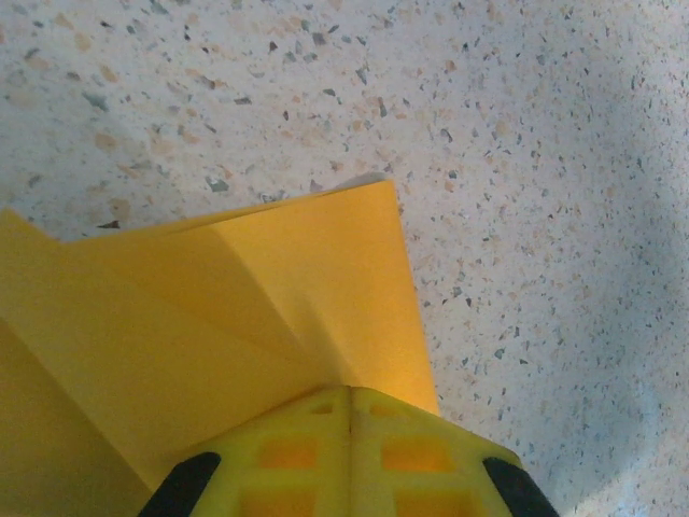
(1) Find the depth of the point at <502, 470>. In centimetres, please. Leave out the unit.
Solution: 6.0
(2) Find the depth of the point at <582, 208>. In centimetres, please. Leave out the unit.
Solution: 14.9
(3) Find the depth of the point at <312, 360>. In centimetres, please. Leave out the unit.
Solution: 8.9
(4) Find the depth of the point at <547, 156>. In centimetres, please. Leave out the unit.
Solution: 13.7
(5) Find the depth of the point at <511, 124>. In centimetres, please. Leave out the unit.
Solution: 12.8
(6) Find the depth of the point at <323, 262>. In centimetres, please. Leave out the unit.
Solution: 9.1
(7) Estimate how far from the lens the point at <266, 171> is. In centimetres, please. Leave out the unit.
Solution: 8.6
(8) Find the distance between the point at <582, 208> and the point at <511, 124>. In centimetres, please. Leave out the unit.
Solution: 4.6
